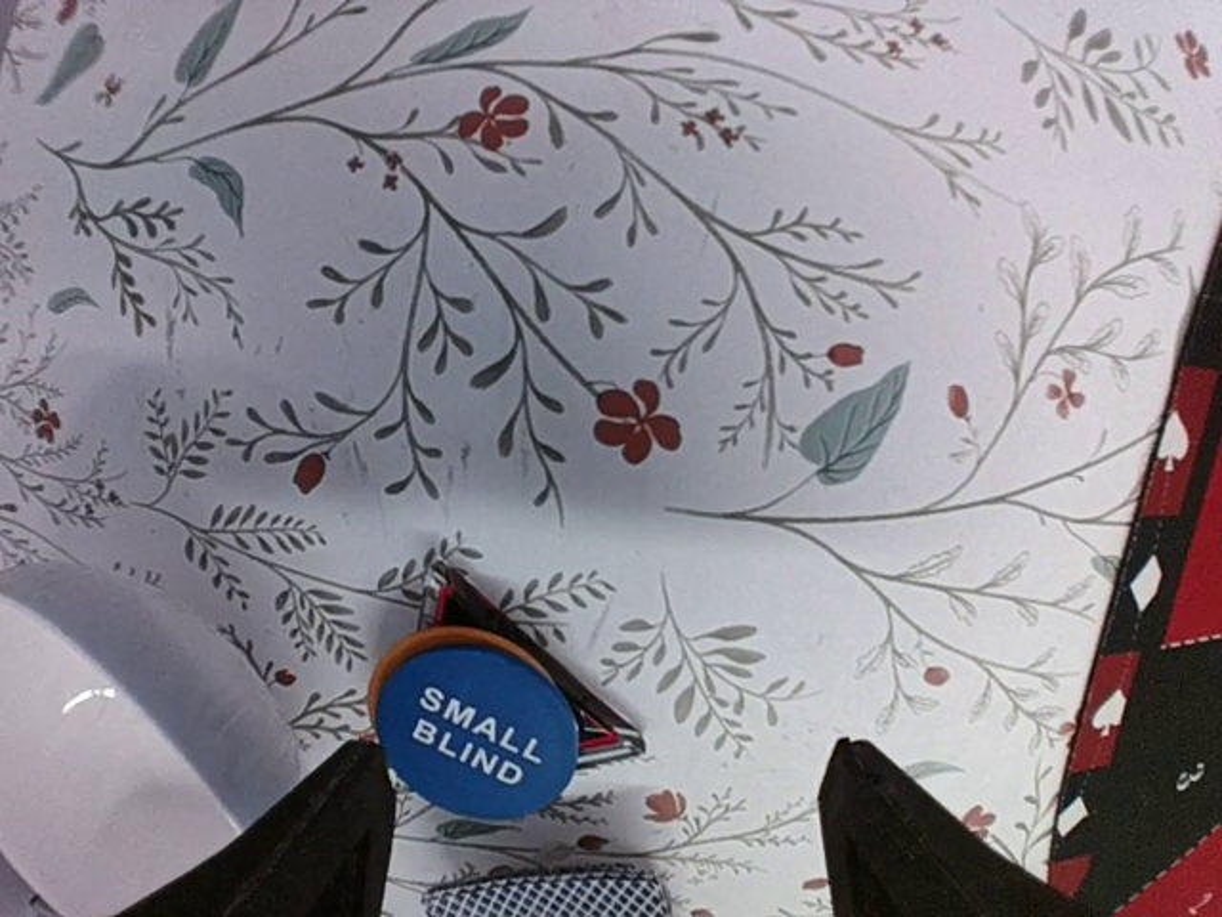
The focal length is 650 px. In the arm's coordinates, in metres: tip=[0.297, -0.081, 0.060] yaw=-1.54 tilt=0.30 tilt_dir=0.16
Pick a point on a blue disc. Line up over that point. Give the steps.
Blue disc: at (478, 730)
Spot straight below the gripper: (617, 632)
Gap right in the image ≈ -0.031 m
Gap up in the image ≈ -0.017 m
Image right, in the arm's axes = (cos(yaw), sin(yaw)) = (cos(-1.54), sin(-1.54)) = (0.031, -1.000)
Image up, in the arm's axes = (-sin(yaw), cos(yaw)) = (1.000, 0.031)
Move = gap right × image right + gap up × image up = -0.031 × (0.031, -1.000) + (-0.017) × (1.000, 0.031) = (-0.018, 0.030) m
New position = tip + move = (0.297, -0.081) + (-0.018, 0.030) = (0.279, -0.051) m
Distance to move = √((-0.018)² + 0.030²) = 0.035 m
Lined up before moving (within 0.02 m)? 0.035 ≥ 0.02, so no
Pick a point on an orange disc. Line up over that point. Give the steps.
Orange disc: at (434, 639)
Spot straight below the gripper: (617, 632)
Gap right in the image ≈ -0.040 m
Gap up in the image ≈ 0.003 m
Image right, in the arm's axes = (cos(yaw), sin(yaw)) = (cos(-1.54), sin(-1.54)) = (0.031, -1.000)
Image up, in the arm's axes = (-sin(yaw), cos(yaw)) = (1.000, 0.031)
Move = gap right × image right + gap up × image up = -0.040 × (0.031, -1.000) + 0.003 × (1.000, 0.031) = (0.002, 0.040) m
New position = tip + move = (0.297, -0.081) + (0.002, 0.040) = (0.299, -0.041) m
Distance to move = √(0.002² + 0.040²) = 0.040 m
Lined up before moving (within 0.02 m)? 0.040 ≥ 0.02, so no
